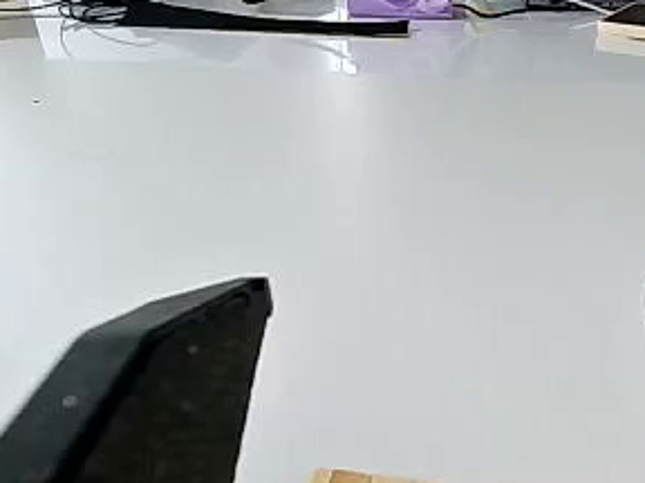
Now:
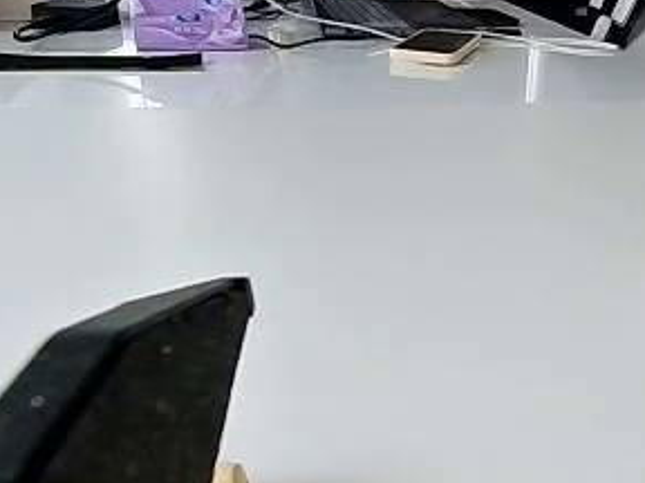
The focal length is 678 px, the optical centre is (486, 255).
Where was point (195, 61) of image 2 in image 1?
[402, 28]
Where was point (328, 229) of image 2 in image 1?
[525, 215]
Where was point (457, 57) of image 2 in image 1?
out of view
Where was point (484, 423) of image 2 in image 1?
out of view
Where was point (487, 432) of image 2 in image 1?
out of view
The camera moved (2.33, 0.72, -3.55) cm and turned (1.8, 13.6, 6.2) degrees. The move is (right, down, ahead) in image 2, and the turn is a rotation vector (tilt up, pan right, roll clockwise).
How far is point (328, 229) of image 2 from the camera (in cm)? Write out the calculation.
Match in image 1: (525, 215)
Lens distortion: small
With the camera's turn undone = (525, 215) rotated by (-1.8, -13.6, -6.2) degrees = (360, 241)
Disparity in x = 360 - 328 = 32 px
Pixels from centre = 360 - 486 = -126 px
Depth = (focal length * move right - pixels from centre * move ahead) / disparity = (678 * 2.33 - (-126) * (-3.55)) / 32 = (1579.74 - 447.3) / 32 = 1132.44 / 32 = 35.4 cm
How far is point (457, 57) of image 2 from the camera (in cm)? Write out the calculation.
Match in image 1: out of view, so can't triangulate
Estimated depth ~ 75.6 cm
